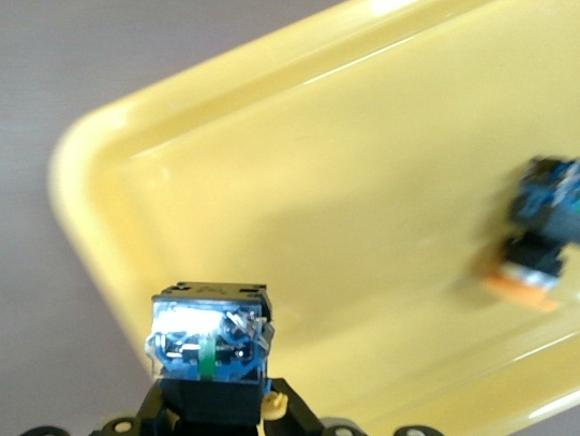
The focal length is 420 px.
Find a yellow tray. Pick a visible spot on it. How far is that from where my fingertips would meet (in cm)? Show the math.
Where the fingertips would meet: at (228, 394), depth ≈ 16.4 cm
Yellow tray: at (335, 161), depth ≈ 22.3 cm
Ahead = object depth − fingertip depth = 22.3 − 16.4 = 5.9 cm
Right of the fingertips ≈ 5.3 cm
Down from the fingertips ≈ -10.4 cm
Total distance = √(ahead² + right² + down²) = √(5.9² + 5.3² + (-10.4)²) = 13.1 cm
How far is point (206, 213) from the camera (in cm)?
22.3
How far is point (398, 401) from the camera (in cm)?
27.5
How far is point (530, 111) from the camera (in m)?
0.228
